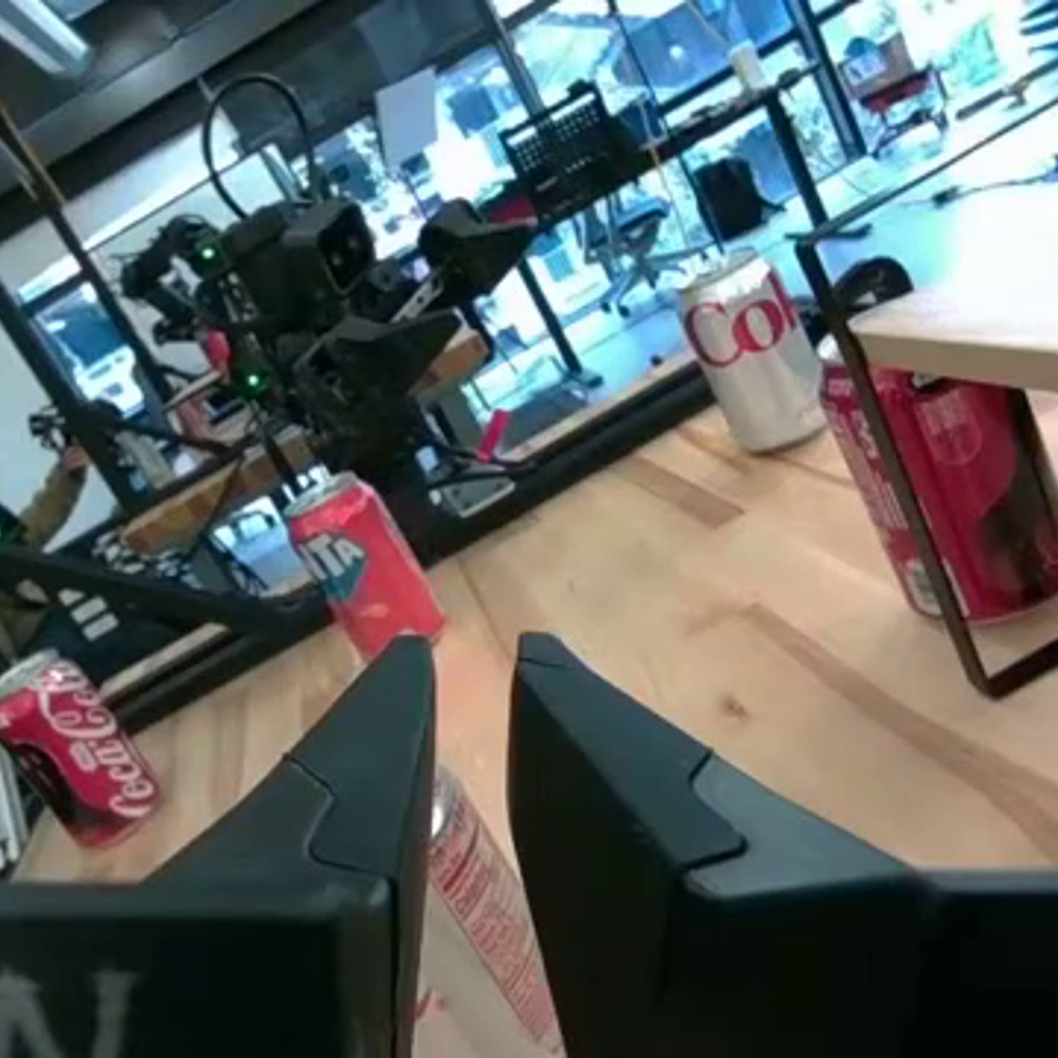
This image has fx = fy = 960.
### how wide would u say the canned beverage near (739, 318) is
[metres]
0.059 metres

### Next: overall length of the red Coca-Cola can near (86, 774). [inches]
4.7 inches

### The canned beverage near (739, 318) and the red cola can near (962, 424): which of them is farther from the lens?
the canned beverage

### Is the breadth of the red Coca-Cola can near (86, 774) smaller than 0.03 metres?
no

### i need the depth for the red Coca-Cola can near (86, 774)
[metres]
0.559 metres

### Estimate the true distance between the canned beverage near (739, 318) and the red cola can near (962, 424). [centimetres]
24.1 centimetres

